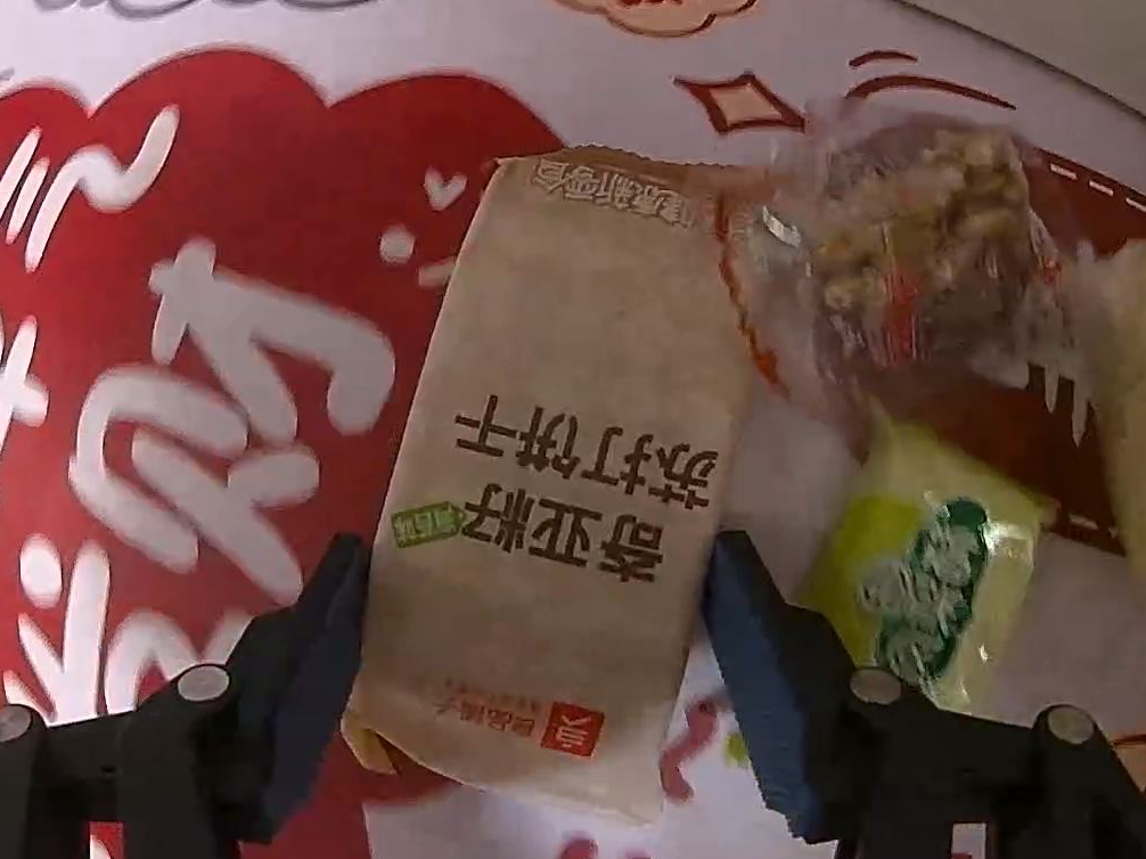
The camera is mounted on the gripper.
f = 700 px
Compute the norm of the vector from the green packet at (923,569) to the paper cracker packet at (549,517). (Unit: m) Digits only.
0.066
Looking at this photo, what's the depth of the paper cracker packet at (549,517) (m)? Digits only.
0.112
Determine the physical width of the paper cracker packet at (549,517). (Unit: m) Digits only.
0.054
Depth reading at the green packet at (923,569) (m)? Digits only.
0.103
